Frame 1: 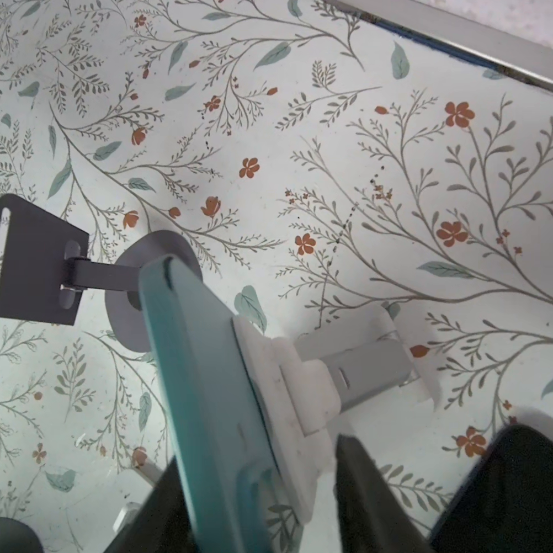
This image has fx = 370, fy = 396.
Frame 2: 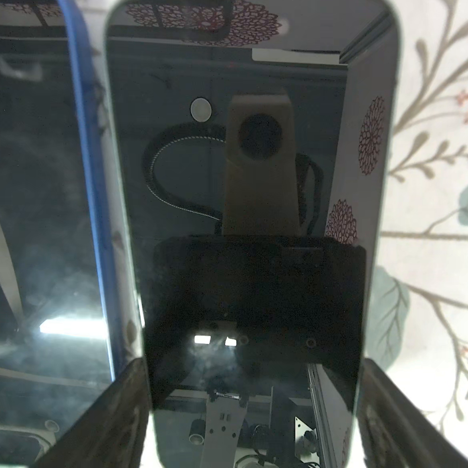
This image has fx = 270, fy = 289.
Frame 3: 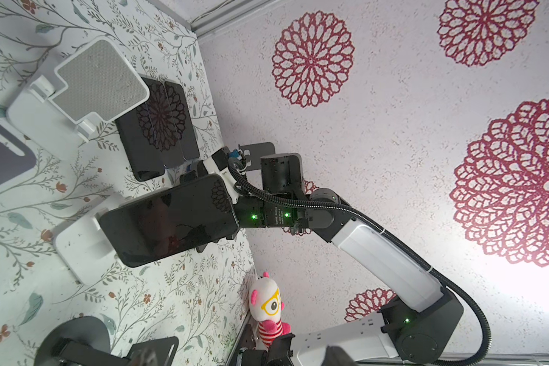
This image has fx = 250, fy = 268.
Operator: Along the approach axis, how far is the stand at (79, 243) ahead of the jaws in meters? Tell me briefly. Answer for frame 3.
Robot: 0.185 m in the pointing direction.
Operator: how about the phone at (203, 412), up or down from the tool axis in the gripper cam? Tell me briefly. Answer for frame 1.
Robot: Up in the wrist-cam view.
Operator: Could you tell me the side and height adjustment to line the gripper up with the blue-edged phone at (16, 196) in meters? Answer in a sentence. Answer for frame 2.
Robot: Shift 0.064 m to the left and 0.060 m up.
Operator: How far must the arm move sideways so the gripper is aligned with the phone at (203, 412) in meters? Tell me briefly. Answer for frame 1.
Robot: Just about 0.012 m to the left.
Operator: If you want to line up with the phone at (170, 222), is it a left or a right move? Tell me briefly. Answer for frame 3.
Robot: From what I can see, left.
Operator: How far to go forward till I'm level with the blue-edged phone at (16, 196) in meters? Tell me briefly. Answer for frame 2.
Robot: The blue-edged phone at (16, 196): 0.008 m.
